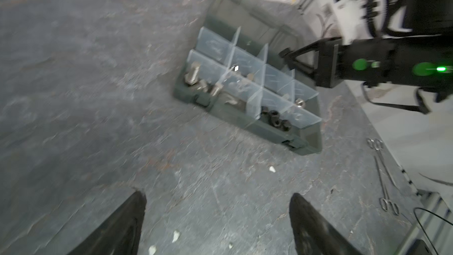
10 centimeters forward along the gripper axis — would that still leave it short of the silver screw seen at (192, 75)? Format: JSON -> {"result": true}
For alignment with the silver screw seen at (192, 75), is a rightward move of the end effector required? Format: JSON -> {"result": false}
